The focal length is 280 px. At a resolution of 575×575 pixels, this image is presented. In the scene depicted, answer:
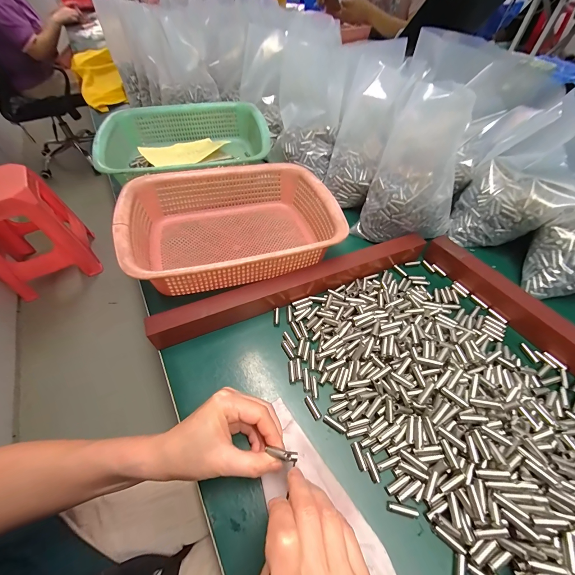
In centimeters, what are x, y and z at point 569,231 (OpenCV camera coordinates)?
(37.0, -7.4, 36.1)

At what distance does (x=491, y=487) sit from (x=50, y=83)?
89.15 inches

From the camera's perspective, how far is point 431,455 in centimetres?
25.8

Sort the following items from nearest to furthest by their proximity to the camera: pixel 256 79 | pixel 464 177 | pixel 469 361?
1. pixel 469 361
2. pixel 464 177
3. pixel 256 79

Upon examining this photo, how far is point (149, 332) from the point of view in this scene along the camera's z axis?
307 millimetres

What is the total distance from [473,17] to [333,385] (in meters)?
1.011

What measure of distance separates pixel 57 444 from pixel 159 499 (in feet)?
0.495

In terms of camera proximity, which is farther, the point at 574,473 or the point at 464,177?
the point at 464,177

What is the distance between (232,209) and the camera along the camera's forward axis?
49.6cm

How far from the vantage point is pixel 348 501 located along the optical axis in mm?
243

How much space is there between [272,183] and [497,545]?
0.514m

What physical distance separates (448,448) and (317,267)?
240 mm

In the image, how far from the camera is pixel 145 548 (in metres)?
0.323

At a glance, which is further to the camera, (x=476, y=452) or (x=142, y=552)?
(x=142, y=552)

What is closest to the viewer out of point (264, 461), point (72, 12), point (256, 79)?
point (264, 461)

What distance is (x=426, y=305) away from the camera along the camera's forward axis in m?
0.370

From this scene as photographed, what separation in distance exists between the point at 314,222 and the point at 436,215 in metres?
0.180

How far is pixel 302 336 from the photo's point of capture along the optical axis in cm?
34.6

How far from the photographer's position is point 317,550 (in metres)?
0.164

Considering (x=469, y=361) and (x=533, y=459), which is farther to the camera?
(x=469, y=361)

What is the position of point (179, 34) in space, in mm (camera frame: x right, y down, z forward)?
(-230, -540, 587)

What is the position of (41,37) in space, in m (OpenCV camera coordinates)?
(-1.147, -1.165, 1.282)

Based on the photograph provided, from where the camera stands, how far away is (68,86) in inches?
58.04
